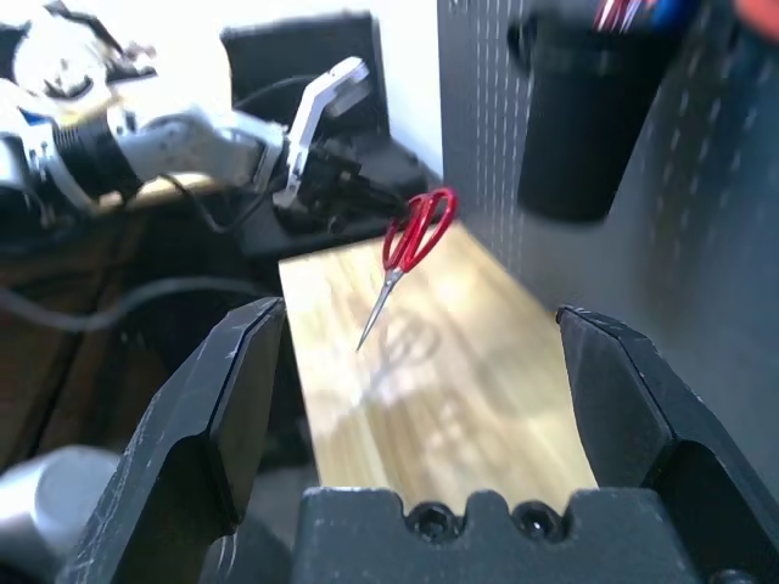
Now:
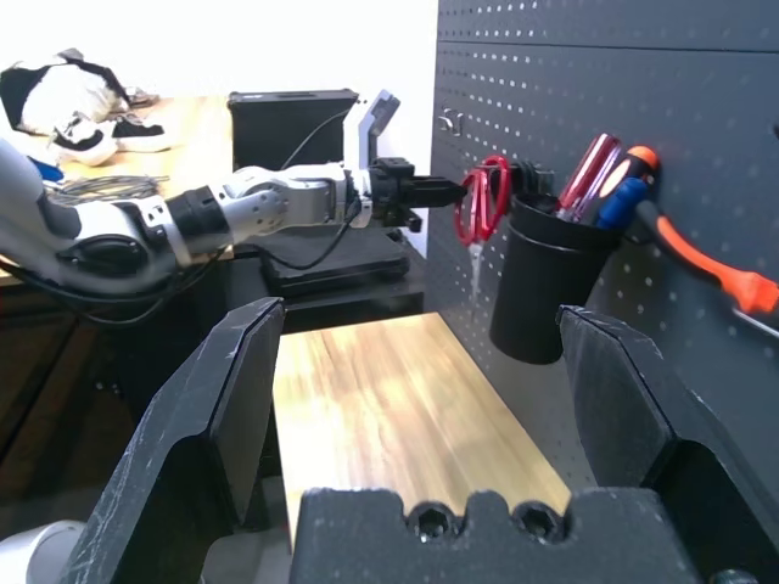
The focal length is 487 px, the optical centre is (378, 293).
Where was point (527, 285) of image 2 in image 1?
[560, 123]
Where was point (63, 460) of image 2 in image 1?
[104, 414]
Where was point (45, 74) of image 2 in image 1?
[30, 28]
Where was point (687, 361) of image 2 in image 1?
[769, 199]
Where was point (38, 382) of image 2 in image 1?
[72, 344]
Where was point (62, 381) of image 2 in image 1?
[95, 341]
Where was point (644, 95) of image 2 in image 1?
out of view
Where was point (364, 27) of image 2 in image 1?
out of view
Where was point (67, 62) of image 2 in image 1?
[50, 12]
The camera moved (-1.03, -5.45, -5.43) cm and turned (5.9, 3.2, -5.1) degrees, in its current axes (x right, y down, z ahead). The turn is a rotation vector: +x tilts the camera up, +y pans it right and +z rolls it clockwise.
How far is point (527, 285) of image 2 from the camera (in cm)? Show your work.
Same point in image 1: (560, 123)
Lens distortion: small
Without the rotation = (560, 123) rotated by (-5.9, -3.2, 5.1) degrees = (537, 195)
Parallax in y = 195 - 285 = -90 px
Pixels from centre = 195 - 293 = -98 px
Depth = (focal length × move down - pixels from centre × move ahead) / parallax = (487 × (-5.45) - (-98) × (-5.43)) / (-90) = (-2654.15 - 532.14) / (-90) = -3186.29 / (-90) = 35.4 cm
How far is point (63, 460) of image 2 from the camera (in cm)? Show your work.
Same point in image 1: (104, 414)
Lens distortion: small
Without the rotation = (104, 414) rotated by (-5.9, -3.2, 5.1) degrees = (45, 446)
Parallax in x = 45 - 63 = -18 px
Pixels from centre = 45 - 378 = -333 px
Depth = (focal length × move right - pixels from centre × move ahead) / parallax = (487 × (-1.03) - (-333) × (-5.43)) / (-18) = (-501.61 - 1808.19) / (-18) = -2309.8 / (-18) = 128.3 cm
